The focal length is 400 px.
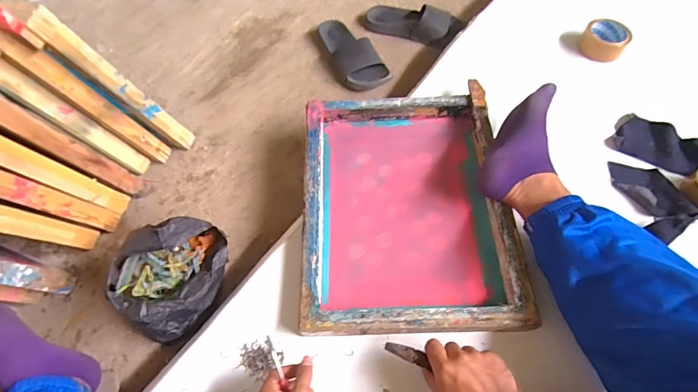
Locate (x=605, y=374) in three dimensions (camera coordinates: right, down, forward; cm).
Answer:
(32.8, 22.8, 51.0)

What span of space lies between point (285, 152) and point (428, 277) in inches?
15.99

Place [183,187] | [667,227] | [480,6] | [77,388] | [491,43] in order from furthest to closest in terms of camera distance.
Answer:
[480,6] → [491,43] → [183,187] → [667,227] → [77,388]

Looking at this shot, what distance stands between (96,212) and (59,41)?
1.027 feet

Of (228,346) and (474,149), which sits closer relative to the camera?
(228,346)

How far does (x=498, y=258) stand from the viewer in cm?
66.3

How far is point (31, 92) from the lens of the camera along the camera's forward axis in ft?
1.963

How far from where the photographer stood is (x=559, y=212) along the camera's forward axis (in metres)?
0.588

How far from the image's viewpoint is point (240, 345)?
2.020ft

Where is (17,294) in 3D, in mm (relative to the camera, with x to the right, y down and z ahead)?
(-562, 167, 677)

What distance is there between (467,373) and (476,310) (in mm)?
117

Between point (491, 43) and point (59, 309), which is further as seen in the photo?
point (491, 43)

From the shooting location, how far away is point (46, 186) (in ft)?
2.082

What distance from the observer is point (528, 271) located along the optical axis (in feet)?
2.040

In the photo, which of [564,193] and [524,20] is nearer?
[564,193]

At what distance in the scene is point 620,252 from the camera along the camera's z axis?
513 mm

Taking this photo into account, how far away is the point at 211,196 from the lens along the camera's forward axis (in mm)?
831

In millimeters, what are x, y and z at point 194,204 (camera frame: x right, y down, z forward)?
(-320, 17, 825)

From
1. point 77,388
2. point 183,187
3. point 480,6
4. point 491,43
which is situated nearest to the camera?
point 77,388

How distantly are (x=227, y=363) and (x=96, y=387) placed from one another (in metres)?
0.214

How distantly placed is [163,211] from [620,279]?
2.587 feet

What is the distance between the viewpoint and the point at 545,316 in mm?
587

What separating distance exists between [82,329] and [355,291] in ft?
1.608
